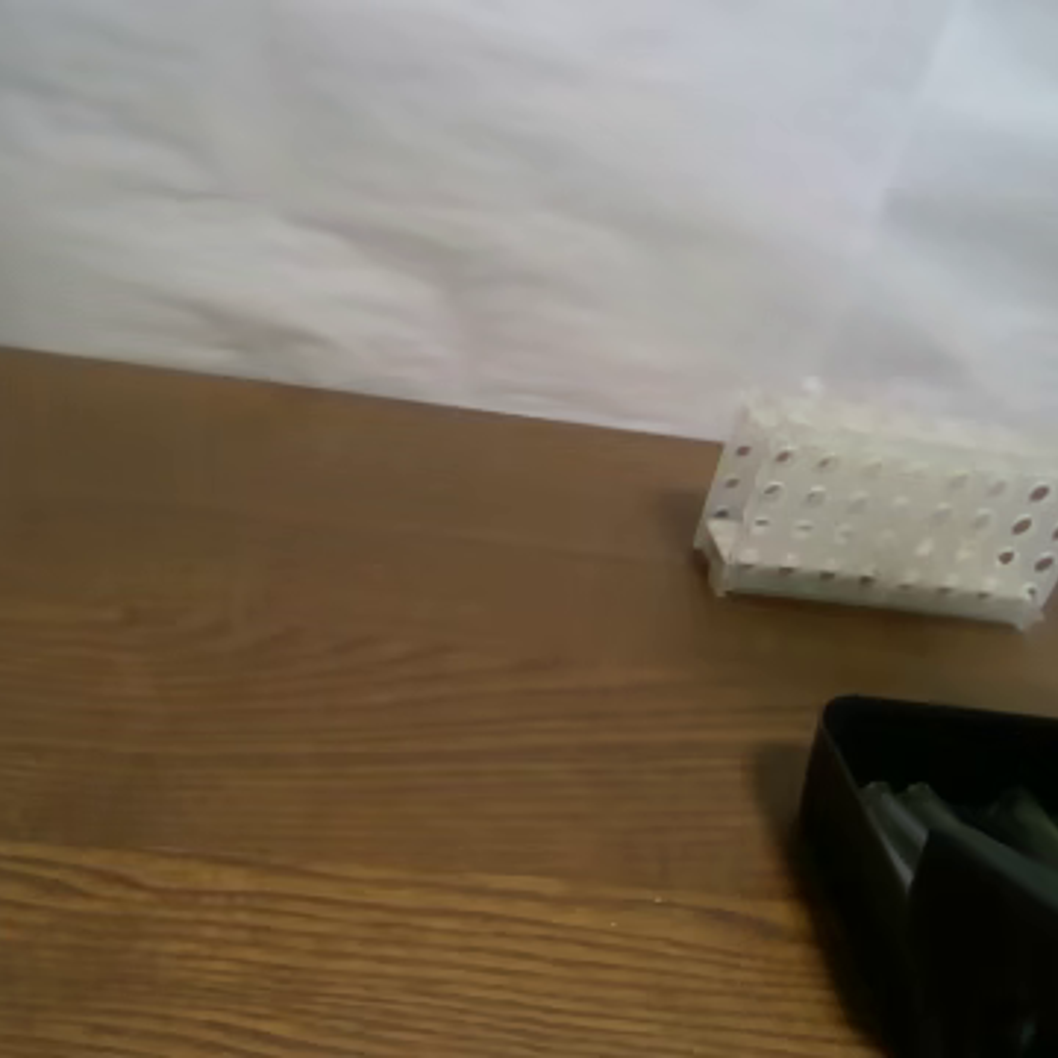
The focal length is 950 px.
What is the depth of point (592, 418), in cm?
64.3
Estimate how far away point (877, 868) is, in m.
0.293
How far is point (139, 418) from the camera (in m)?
0.551
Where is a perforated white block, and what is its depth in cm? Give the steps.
Position in the image: (891, 512)
Edge pixels: (889, 606), (910, 419)
Span in the image = sqrt((910 - 889)**2 + (606 - 419)**2) = 188 px
Actual span ~ 9.7 cm
Distance = focal length * actual span / span in the image = 950 * 9.7 / 188 = 49.0 cm
